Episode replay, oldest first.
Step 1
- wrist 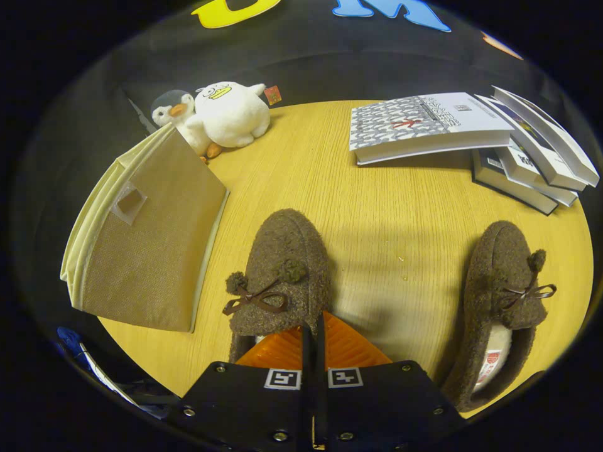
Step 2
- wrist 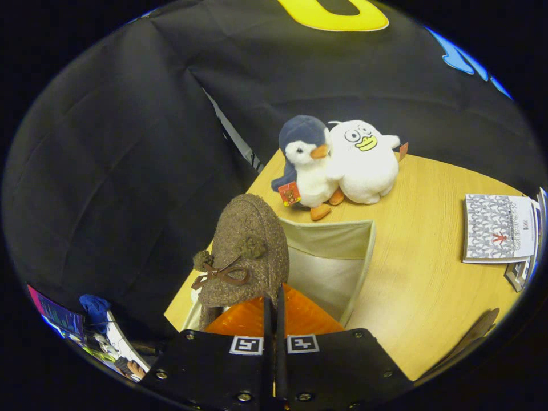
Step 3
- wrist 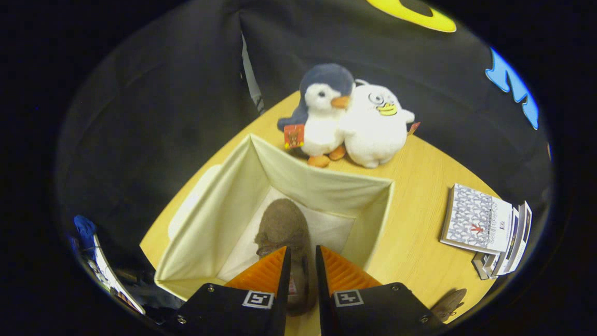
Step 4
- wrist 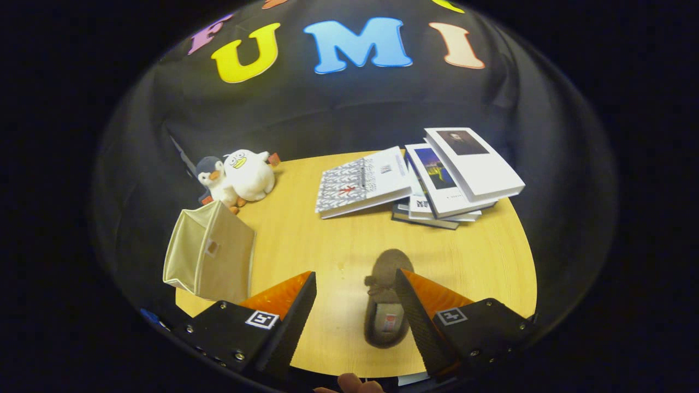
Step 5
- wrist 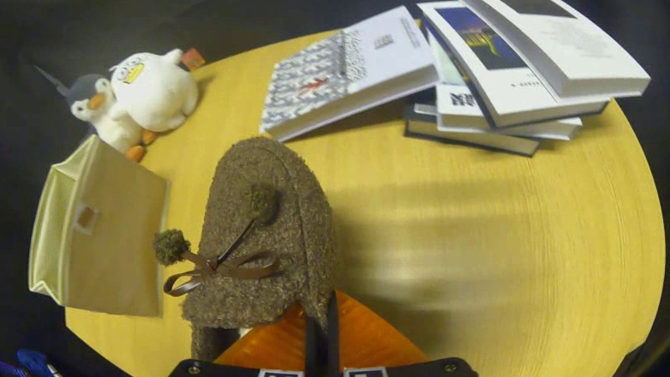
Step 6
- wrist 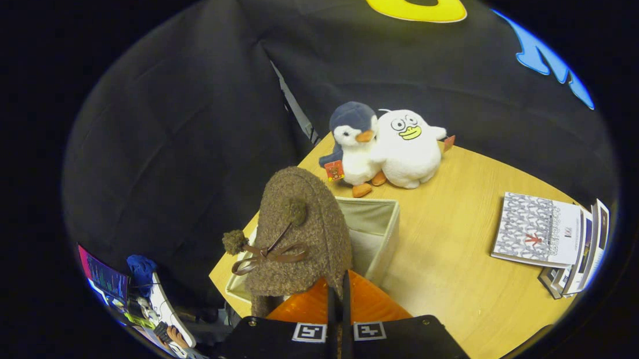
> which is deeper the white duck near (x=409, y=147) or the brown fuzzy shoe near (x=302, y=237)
the white duck
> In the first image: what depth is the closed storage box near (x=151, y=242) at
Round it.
0.19 metres
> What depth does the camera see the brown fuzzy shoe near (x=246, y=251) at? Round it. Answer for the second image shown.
0.14 metres
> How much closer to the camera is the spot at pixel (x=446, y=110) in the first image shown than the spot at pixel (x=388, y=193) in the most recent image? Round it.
0.25 metres
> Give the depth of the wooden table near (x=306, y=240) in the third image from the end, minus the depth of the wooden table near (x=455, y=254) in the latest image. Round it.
0.16 metres
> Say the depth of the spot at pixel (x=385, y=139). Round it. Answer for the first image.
0.24 metres
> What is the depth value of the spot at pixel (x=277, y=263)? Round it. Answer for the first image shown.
0.15 metres
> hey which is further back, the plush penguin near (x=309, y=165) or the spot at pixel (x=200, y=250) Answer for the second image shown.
the spot at pixel (x=200, y=250)
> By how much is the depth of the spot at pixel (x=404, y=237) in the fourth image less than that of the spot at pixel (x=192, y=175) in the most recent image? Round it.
0.32 metres
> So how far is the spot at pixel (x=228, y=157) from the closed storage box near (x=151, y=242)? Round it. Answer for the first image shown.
0.31 metres
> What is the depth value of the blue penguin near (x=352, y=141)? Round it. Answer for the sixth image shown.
0.38 metres
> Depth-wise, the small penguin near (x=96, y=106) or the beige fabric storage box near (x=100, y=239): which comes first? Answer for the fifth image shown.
the beige fabric storage box
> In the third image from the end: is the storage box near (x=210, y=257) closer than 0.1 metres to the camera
no
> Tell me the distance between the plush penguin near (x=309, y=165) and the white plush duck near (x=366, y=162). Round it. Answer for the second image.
0.11 metres
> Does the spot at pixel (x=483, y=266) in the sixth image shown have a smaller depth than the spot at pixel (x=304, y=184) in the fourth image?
yes
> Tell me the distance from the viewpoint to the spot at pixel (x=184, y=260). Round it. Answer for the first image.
0.24 metres
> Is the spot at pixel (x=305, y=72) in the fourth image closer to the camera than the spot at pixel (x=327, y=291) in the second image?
no
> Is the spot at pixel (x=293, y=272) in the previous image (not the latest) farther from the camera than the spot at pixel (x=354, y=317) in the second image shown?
no
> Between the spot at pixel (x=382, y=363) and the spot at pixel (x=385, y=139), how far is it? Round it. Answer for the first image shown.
0.28 metres
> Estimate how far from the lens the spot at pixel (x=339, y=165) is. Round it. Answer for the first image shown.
0.31 metres
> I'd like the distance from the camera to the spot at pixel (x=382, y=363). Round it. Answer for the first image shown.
0.07 metres
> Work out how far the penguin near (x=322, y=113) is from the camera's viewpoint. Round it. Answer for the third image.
0.30 metres
